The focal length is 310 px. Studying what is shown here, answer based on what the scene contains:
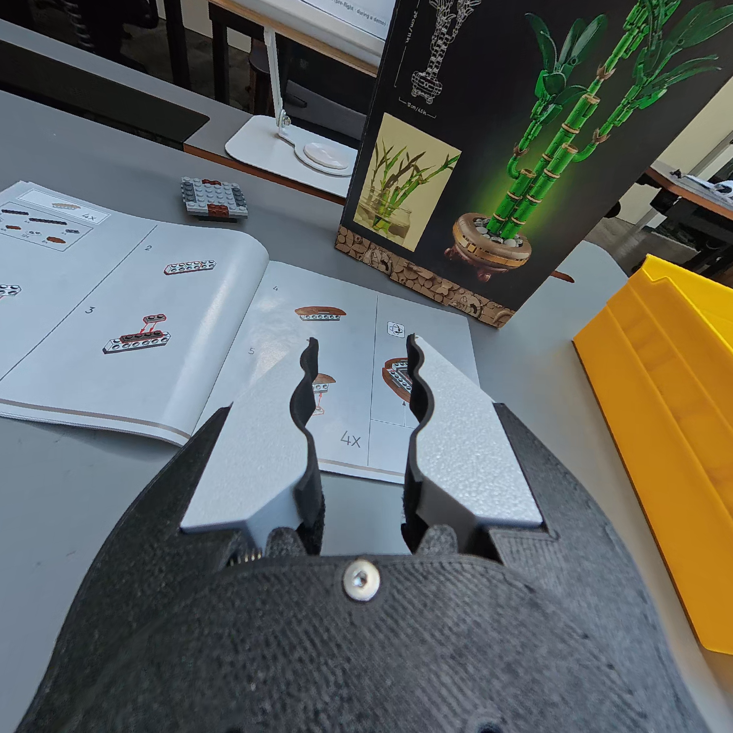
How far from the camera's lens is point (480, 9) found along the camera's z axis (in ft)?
0.59

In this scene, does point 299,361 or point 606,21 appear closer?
point 299,361

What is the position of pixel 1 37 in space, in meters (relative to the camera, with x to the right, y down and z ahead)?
(-0.422, -0.381, 0.356)

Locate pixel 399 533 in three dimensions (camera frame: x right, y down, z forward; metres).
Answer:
(0.018, 0.093, 0.172)

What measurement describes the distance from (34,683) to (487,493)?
0.17m

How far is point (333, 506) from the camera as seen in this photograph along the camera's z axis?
170 millimetres

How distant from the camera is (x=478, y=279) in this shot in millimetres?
286

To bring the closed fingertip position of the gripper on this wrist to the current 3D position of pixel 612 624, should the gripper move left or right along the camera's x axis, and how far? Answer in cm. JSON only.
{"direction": "right", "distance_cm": 4.0}

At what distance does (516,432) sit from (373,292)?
0.23 metres

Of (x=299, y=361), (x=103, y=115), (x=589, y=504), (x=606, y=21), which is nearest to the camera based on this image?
(x=589, y=504)

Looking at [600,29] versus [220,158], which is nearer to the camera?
[600,29]

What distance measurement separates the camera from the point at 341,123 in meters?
1.05

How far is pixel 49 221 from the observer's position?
0.22 m

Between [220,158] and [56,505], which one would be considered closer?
[56,505]

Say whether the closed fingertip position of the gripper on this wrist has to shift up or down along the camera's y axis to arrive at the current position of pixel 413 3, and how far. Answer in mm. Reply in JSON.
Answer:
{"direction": "up", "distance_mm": 205}

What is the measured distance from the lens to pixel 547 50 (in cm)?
18.1

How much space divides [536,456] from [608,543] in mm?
22

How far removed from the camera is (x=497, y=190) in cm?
23.5

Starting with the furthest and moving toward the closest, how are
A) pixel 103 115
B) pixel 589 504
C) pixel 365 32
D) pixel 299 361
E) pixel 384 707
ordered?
pixel 103 115 → pixel 365 32 → pixel 299 361 → pixel 589 504 → pixel 384 707

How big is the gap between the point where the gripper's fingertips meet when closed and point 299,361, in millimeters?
47

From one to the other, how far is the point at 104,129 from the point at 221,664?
0.46 m

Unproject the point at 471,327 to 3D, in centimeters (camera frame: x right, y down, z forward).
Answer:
(10.5, -3.9, 30.7)

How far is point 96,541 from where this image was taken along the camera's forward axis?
132 millimetres

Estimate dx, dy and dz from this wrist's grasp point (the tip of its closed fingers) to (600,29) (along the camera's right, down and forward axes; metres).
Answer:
(0.131, -0.173, 0.017)

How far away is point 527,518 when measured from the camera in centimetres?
6.3

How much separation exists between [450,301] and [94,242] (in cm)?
29.6

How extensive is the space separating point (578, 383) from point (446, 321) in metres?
0.15
